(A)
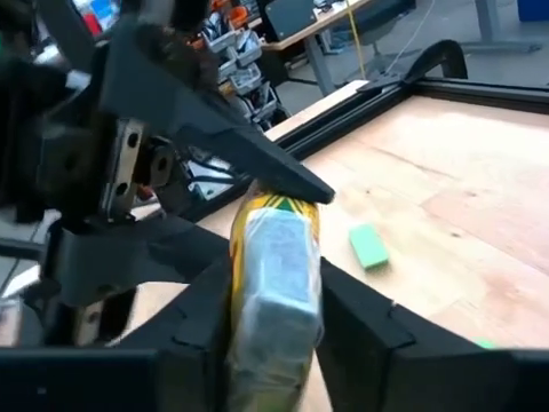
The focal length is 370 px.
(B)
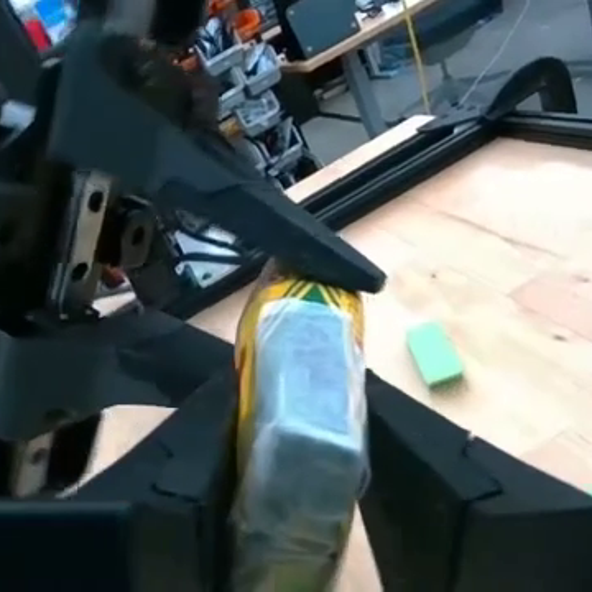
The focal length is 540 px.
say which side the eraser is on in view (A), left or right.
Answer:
Right.
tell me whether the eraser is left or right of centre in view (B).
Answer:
Right.
